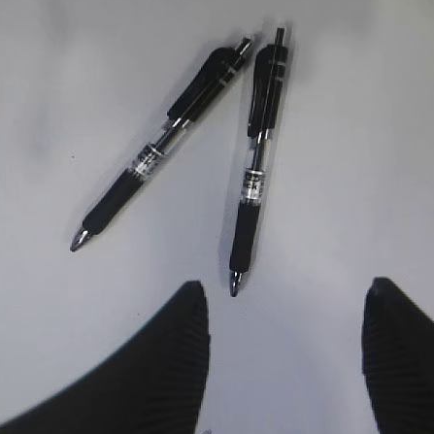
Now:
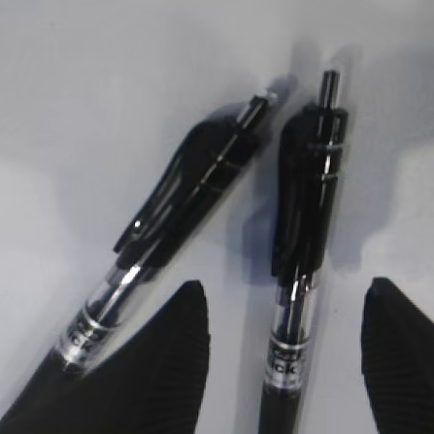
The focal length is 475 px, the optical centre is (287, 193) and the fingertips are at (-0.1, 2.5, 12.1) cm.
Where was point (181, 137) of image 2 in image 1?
[206, 56]
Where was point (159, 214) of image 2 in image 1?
[193, 94]
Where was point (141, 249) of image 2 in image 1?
[183, 109]
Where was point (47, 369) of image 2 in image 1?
[124, 177]
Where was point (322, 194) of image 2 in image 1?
[275, 88]
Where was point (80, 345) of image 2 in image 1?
[145, 162]
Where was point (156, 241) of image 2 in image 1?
[191, 105]
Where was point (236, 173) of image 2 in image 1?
[234, 75]
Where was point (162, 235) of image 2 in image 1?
[195, 105]
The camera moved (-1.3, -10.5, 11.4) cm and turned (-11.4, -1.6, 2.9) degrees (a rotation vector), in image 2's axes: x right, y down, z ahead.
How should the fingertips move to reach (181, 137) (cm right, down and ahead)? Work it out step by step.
In image 1: (206, 56)
Lens distortion: small
Without the rotation = (206, 56) rotated by (11.4, 1.6, -2.9) degrees = (204, -49)
Parallax in y = -49 - 137 = -186 px
Pixels from centre = -49 - 193 = -242 px
Depth = (focal length × move down - pixels from centre × move ahead) / parallax = (475 × (-10.5) - (-242) × 11.4) / (-186) = (-4987.5 - (-2758.8)) / (-186) = -2228.7 / (-186) = 12.0 cm
Right of the camera = (x - centre x) × depth / focal length = (181 - 287) × 12.0 / 475 = -2.7 cm
Down from the camera = (y - centre y) × depth / focal length = (137 - 193) × 12.0 / 475 = -1.4 cm
Offset = (right, down, depth) - fingertips = (-2.7, -1.4, 12.0) - (-0.1, 2.5, 12.1) = (-2.6, -3.9, -0.1) cm
Between the fingers? no
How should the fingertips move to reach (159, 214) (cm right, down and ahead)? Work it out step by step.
In image 1: (193, 94)
Lens distortion: small
Without the rotation = (193, 94) rotated by (11.4, 1.6, -2.9) degrees = (194, -4)
Parallax in y = -4 - 214 = -218 px
Pixels from centre = -4 - 193 = -197 px
Depth = (focal length × move down - pixels from centre × move ahead) / parallax = (475 × (-10.5) - (-197) × 11.4) / (-218) = (-4987.5 - (-2245.8)) / (-218) = -2741.7 / (-218) = 12.6 cm
Right of the camera = (x - centre x) × depth / focal length = (159 - 287) × 12.6 / 475 = -3.4 cm
Down from the camera = (y - centre y) × depth / focal length = (214 - 193) × 12.6 / 475 = 0.6 cm
Offset = (right, down, depth) - fingertips = (-3.4, 0.6, 12.6) - (-0.1, 2.5, 12.1) = (-3.3, -1.9, 0.5) cm
Between the fingers? maybe
